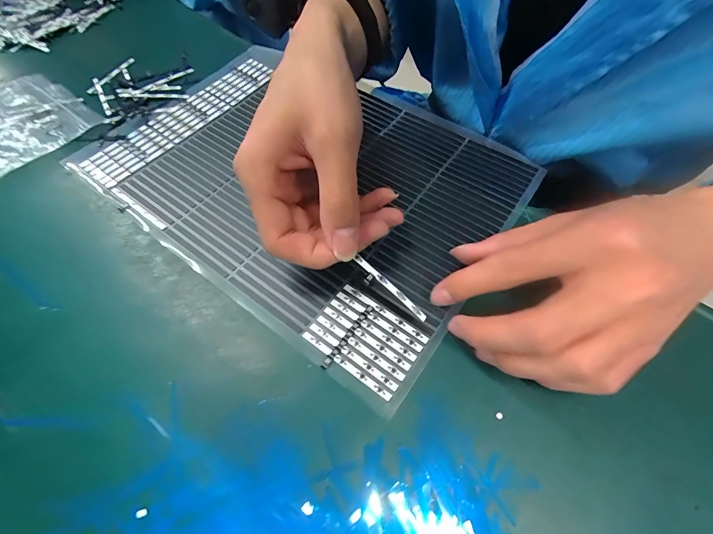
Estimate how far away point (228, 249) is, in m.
0.270
